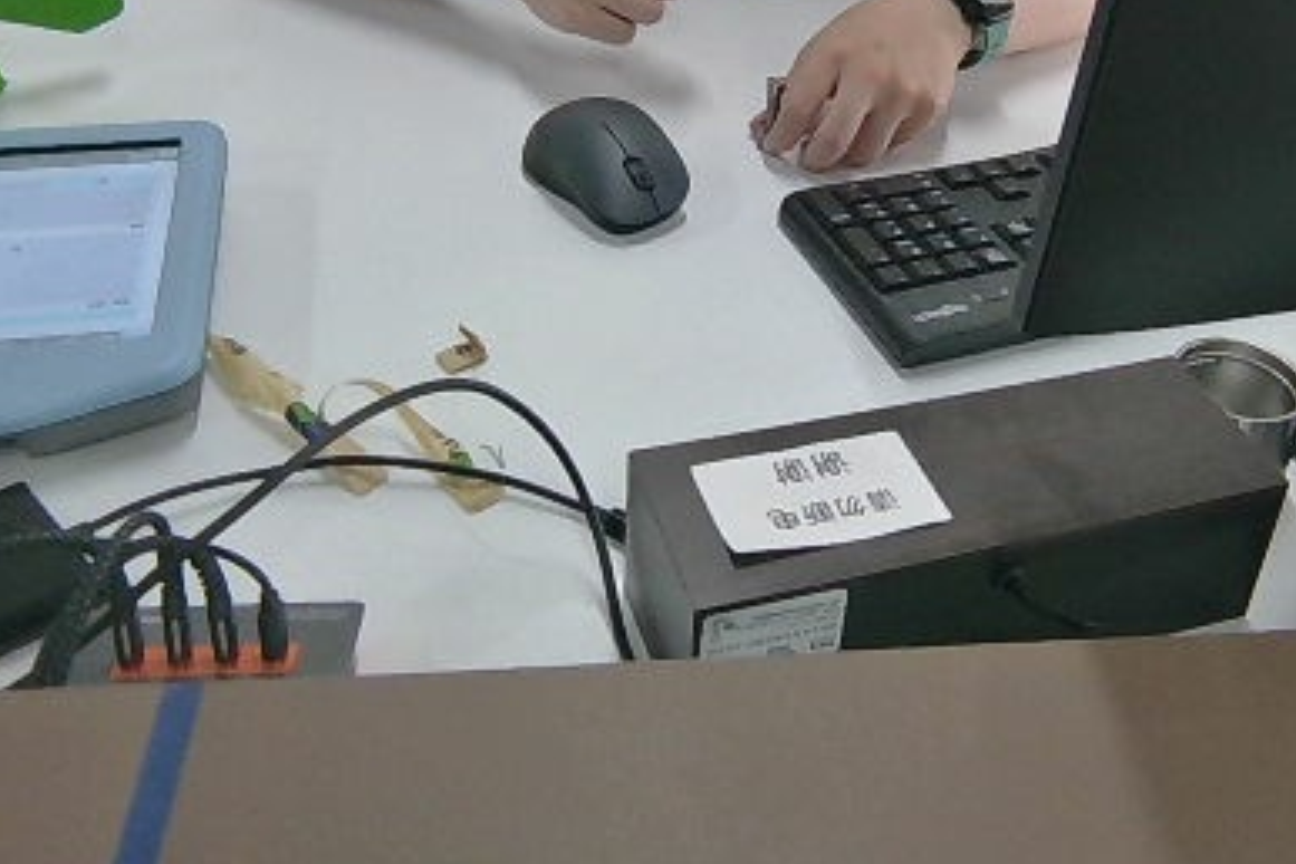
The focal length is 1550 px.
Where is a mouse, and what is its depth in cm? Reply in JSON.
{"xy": [597, 152], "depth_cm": 79.3}
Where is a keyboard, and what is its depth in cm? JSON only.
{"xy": [915, 246], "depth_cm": 76.5}
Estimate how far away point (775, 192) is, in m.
0.828
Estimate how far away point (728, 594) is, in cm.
49.3
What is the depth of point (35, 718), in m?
0.390
